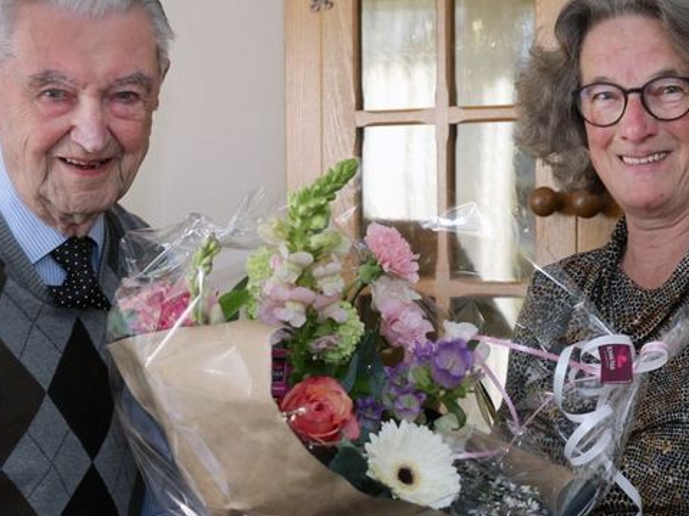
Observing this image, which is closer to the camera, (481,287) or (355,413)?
(355,413)

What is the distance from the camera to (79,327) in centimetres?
167

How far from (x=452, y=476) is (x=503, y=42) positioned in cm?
145

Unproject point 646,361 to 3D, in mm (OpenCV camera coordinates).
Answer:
(327, 113, 1504)

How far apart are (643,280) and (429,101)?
3.18 feet

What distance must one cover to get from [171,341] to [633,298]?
70 centimetres

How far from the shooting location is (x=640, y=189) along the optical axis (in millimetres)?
1786

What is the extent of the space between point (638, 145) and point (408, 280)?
49 cm

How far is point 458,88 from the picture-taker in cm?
269

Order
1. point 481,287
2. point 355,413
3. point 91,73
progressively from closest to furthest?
point 355,413 → point 91,73 → point 481,287

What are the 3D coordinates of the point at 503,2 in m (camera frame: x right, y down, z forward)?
(0.30, -0.48, 2.63)

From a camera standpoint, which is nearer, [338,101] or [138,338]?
[138,338]

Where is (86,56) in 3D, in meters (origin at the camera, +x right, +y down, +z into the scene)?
(-0.30, -0.24, 1.63)

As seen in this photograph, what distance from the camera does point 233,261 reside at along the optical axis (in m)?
1.45

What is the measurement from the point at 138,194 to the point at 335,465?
1654mm

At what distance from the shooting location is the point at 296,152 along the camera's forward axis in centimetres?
282

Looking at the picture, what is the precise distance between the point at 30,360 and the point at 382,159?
49.7 inches

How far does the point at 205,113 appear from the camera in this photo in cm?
290

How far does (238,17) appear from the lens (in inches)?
113

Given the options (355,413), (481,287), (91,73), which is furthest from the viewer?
(481,287)

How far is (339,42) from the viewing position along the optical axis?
276 cm

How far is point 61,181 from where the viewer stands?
1642 millimetres

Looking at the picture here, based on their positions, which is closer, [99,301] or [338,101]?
[99,301]
